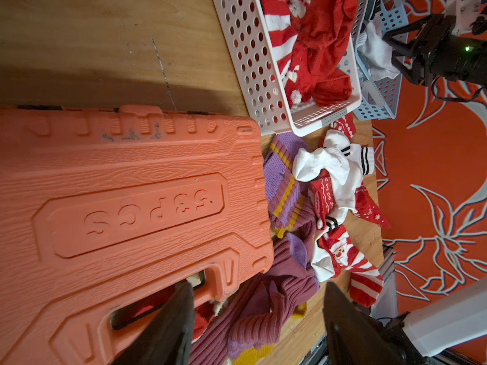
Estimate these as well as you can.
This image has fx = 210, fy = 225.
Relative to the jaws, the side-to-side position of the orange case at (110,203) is 11 cm to the left.
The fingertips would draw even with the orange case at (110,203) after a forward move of 7 cm.
